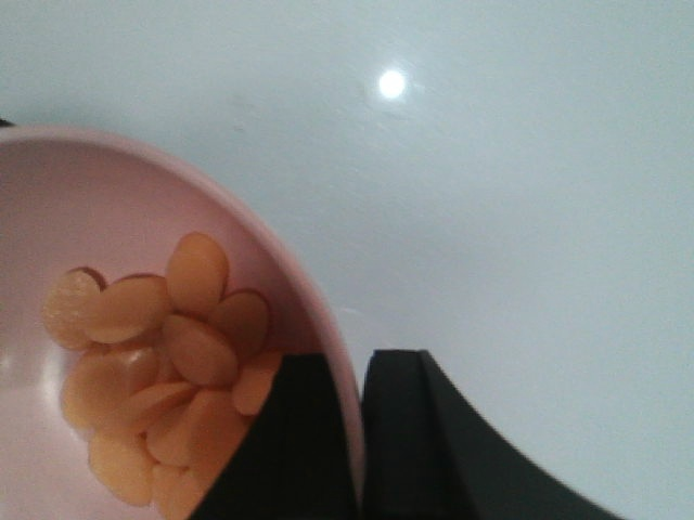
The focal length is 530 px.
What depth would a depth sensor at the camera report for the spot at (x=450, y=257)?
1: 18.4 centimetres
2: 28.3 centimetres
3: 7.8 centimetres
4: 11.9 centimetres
2: 28.3 centimetres
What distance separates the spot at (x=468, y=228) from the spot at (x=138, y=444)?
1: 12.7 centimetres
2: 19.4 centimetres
2: 19.4 centimetres
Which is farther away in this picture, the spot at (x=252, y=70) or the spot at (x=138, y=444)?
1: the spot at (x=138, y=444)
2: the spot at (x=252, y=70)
2: the spot at (x=252, y=70)
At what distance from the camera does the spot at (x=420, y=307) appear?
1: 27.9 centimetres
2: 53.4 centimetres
1: 27.9 centimetres
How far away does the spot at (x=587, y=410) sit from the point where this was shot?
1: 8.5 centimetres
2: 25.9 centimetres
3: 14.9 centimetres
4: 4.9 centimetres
2: 25.9 centimetres
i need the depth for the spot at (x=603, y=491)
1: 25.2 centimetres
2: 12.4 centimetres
1: 25.2 centimetres
